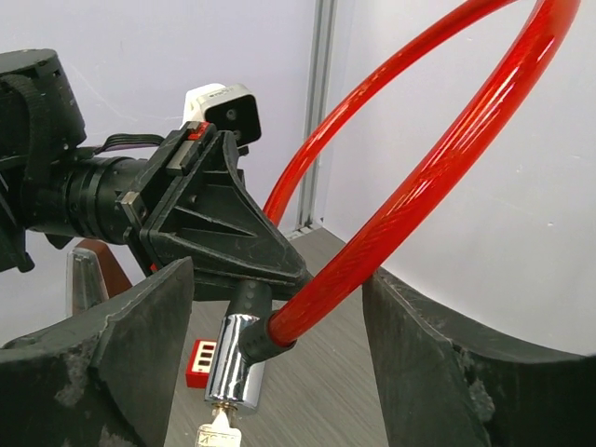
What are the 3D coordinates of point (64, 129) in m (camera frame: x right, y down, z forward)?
(-0.143, -0.057, 0.239)

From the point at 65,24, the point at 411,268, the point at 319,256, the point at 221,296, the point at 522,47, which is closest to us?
the point at 522,47

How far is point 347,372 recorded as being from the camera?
0.627m

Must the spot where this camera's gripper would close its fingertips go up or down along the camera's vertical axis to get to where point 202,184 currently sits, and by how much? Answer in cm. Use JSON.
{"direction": "up", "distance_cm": 4.1}

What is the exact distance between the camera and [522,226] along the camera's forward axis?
623 millimetres

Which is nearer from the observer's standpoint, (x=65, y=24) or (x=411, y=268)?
(x=65, y=24)

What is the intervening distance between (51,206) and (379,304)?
0.223m

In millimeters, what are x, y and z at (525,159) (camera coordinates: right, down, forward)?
(328, -92, 592)

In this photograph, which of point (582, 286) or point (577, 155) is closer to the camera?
point (577, 155)

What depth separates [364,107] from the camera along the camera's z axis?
0.781 m

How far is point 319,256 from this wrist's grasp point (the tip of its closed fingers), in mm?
725

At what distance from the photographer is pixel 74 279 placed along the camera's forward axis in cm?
53.1

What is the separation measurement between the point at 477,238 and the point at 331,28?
18.67 inches

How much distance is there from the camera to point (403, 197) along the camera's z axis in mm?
112

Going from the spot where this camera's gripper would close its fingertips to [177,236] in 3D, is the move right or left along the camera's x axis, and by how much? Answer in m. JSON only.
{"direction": "left", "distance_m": 0.057}

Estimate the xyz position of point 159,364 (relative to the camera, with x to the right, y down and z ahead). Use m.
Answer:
(-0.039, 0.040, 0.111)

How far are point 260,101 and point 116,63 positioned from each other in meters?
0.276

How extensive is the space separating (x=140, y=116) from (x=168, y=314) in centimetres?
59.8

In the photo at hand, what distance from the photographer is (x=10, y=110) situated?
0.217m

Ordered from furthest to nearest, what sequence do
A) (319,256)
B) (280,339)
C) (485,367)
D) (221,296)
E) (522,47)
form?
1. (319,256)
2. (221,296)
3. (280,339)
4. (522,47)
5. (485,367)

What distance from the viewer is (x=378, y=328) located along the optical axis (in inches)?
4.91

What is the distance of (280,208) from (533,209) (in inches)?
19.75

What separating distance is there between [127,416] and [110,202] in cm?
17.8

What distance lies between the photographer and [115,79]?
59.0 centimetres

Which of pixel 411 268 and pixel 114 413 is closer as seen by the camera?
pixel 114 413

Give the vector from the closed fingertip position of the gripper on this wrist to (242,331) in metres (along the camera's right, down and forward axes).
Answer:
(-0.016, 0.032, 0.034)

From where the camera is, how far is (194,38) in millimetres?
639
